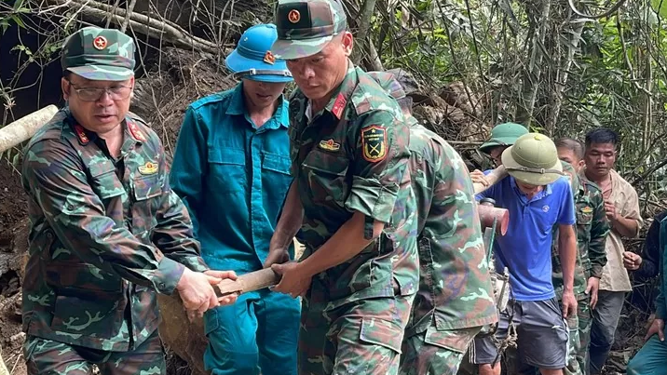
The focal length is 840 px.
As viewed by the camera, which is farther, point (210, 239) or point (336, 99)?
point (210, 239)

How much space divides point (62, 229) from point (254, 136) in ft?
4.00

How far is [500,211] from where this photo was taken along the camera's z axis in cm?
416

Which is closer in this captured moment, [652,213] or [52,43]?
[52,43]

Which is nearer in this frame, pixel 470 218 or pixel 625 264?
pixel 470 218

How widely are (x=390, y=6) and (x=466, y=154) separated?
4.50 feet

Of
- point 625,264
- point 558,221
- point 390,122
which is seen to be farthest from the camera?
point 625,264

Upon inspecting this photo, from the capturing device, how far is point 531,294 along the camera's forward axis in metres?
5.10

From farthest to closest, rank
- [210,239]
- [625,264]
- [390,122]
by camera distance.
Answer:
[625,264]
[210,239]
[390,122]

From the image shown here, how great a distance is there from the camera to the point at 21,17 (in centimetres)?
657

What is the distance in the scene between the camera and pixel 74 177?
3.10 meters

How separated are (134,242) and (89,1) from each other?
2808 millimetres

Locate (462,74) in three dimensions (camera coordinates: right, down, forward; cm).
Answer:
(108, -94, 699)

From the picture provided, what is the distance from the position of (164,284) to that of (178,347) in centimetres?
197

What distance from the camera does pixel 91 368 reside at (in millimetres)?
3311

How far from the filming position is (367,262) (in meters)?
3.12

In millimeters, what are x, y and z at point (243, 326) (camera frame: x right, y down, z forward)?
(-420, 649, 3914)

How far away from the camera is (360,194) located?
2933 mm

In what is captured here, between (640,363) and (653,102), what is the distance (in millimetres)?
2572

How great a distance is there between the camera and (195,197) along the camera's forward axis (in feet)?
13.4

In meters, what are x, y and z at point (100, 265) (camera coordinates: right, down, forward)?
(-0.87, 0.29, 3.12)

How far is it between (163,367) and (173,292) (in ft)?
1.52

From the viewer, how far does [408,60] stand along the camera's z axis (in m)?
6.97
